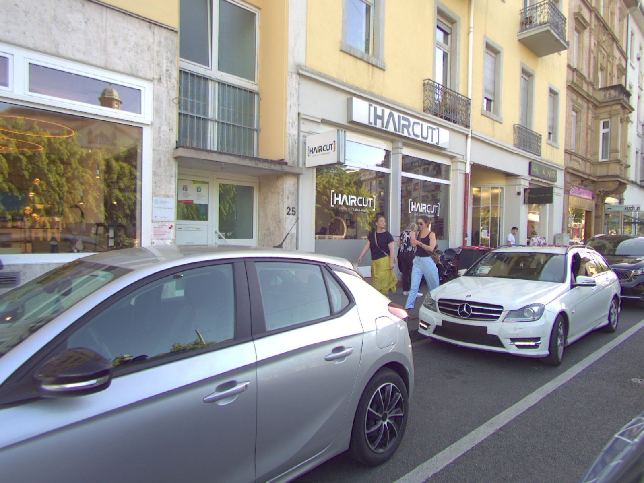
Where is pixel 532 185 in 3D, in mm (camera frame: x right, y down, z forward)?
(7982, -2062, 15511)

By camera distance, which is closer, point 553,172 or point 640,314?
point 640,314

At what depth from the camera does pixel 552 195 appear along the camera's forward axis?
59.2ft

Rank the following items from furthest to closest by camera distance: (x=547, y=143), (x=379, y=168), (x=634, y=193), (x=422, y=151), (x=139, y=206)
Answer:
(x=634, y=193) > (x=547, y=143) > (x=422, y=151) > (x=379, y=168) > (x=139, y=206)

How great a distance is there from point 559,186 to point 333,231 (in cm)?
1088

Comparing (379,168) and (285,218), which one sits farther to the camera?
(379,168)

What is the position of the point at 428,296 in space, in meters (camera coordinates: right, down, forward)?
(1.53, 0.76, 5.84)

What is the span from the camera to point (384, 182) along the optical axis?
33.3 feet

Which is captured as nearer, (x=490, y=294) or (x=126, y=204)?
(x=490, y=294)

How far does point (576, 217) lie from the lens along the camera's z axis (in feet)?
63.8

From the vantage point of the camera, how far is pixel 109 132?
25.7 ft

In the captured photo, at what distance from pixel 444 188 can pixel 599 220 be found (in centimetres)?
1621

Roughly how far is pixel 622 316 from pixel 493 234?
9518 millimetres

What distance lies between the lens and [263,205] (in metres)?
8.15

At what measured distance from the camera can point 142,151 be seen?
5.81 metres

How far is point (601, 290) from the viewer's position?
617cm

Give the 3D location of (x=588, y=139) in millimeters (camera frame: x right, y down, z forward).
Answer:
(13374, -4943, 20634)

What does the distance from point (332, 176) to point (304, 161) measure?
7814 mm

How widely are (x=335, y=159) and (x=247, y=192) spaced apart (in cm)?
225

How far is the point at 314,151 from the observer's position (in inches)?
307

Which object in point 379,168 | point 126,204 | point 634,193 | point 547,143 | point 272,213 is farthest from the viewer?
point 634,193

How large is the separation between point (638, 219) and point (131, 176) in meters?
32.1

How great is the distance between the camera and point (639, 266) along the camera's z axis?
29.7 feet
